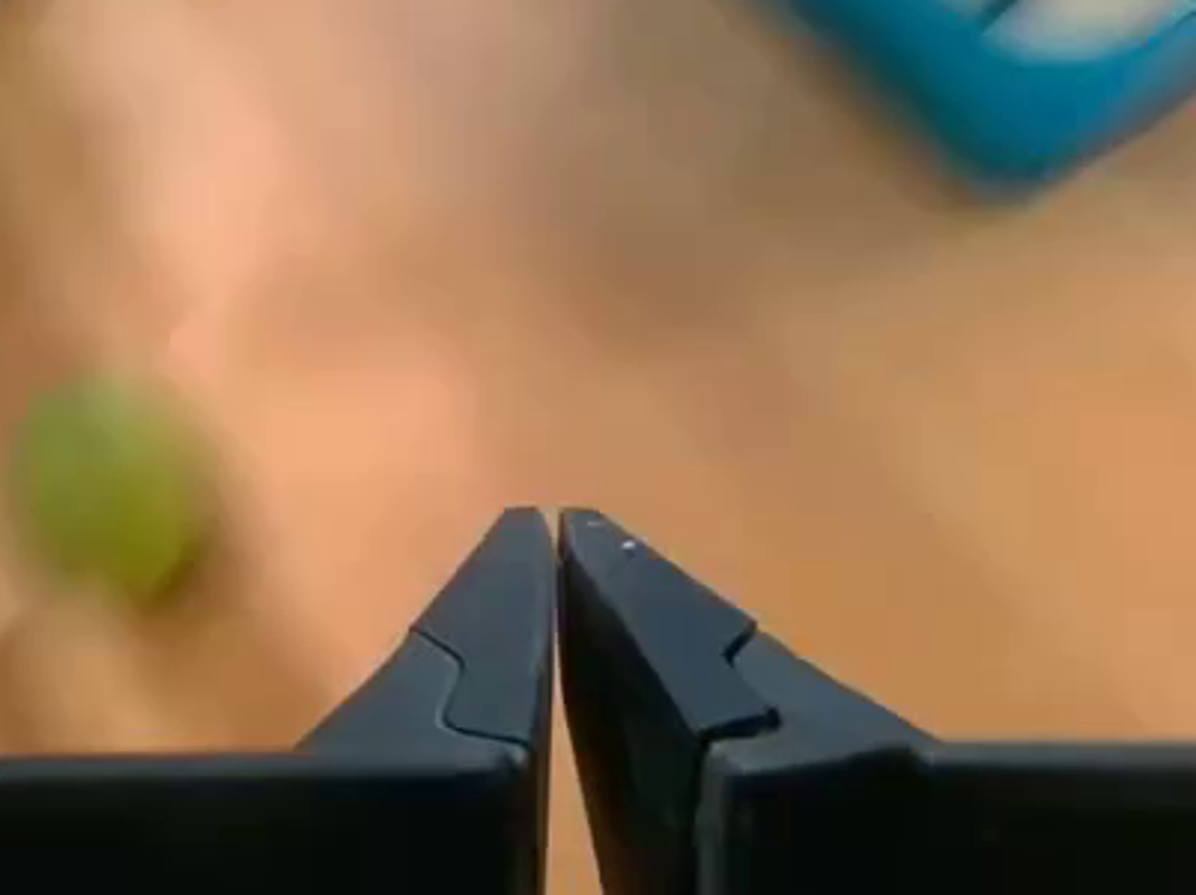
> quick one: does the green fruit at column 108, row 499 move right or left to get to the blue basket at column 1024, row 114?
Right
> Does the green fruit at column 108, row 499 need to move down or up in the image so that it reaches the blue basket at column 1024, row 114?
Up
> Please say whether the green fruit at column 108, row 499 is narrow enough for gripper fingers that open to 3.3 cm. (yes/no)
No
